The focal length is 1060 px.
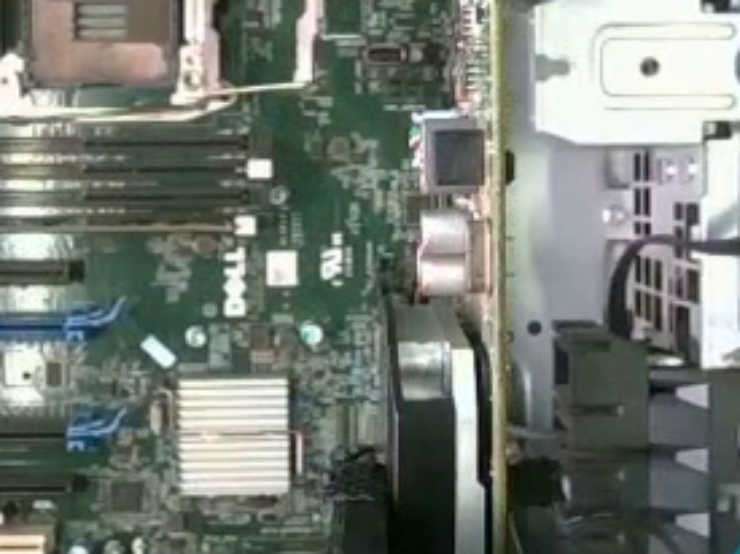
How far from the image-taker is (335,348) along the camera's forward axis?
41.1 centimetres

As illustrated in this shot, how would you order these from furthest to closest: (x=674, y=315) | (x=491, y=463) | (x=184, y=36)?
1. (x=184, y=36)
2. (x=674, y=315)
3. (x=491, y=463)

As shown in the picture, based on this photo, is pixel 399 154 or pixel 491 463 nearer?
pixel 491 463

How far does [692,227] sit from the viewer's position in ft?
1.121

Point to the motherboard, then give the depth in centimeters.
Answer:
(63, 197), 40.3 centimeters

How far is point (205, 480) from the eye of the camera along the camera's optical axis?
41.1 centimetres

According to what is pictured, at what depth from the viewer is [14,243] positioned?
1.328 feet

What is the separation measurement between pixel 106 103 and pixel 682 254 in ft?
0.716

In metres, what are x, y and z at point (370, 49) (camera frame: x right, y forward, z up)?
(0.000, 0.394, 0.086)

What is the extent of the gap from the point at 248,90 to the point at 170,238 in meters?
0.072

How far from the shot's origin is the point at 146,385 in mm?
412

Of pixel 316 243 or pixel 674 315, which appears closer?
pixel 674 315

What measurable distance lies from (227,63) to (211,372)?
0.118 m

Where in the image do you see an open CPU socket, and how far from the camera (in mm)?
[133,6], 397 mm

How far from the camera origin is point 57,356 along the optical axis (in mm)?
410

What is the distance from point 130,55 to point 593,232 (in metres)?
0.193

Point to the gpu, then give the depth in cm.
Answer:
[448, 385], 14.0 cm

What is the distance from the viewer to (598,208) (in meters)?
0.420

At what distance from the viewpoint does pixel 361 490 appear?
14.3 centimetres

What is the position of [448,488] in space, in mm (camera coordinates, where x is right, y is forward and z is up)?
(10, 138, -27)
